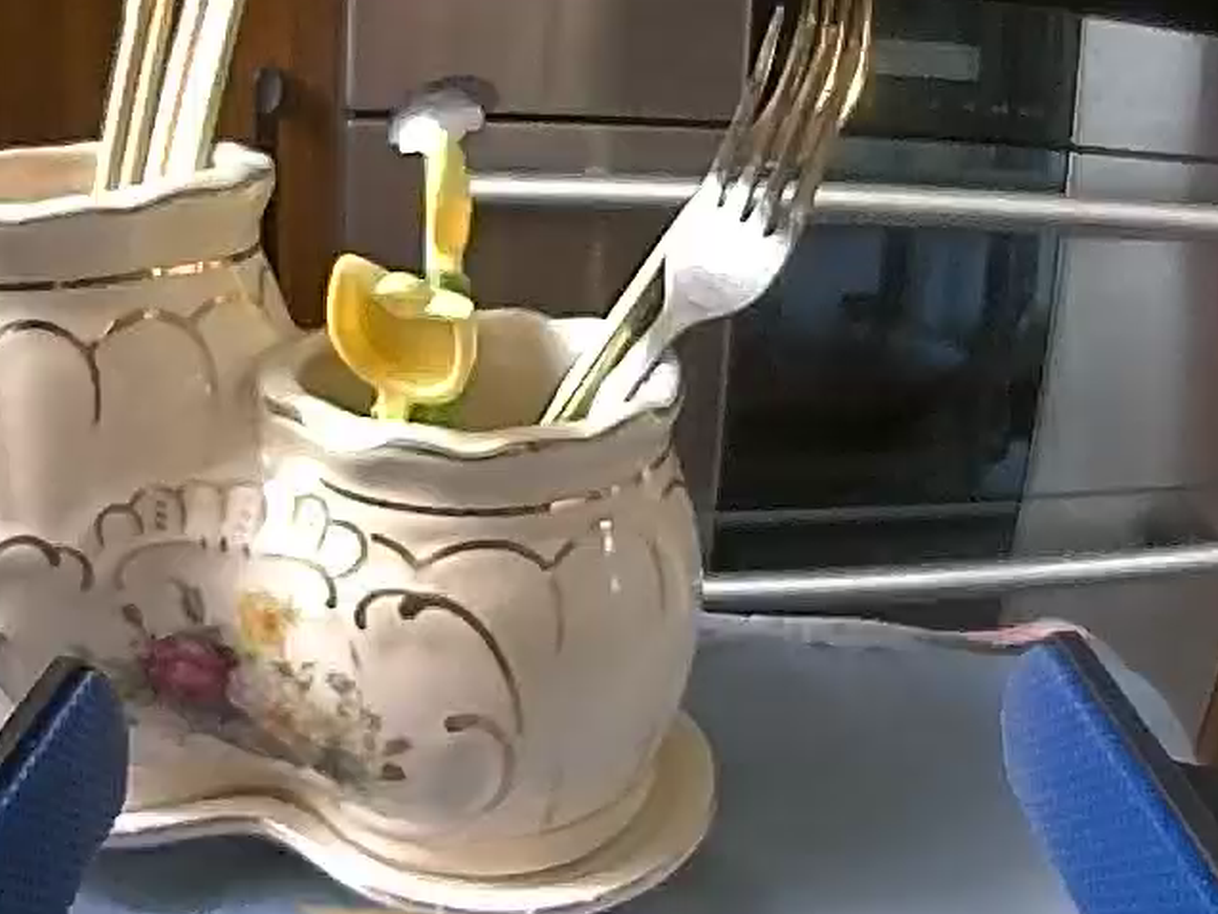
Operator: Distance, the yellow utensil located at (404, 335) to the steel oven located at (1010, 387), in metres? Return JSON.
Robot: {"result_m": 0.538}
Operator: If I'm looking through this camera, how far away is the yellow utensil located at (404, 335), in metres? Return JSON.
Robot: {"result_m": 0.184}
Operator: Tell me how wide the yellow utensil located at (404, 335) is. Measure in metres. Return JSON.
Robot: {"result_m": 0.025}
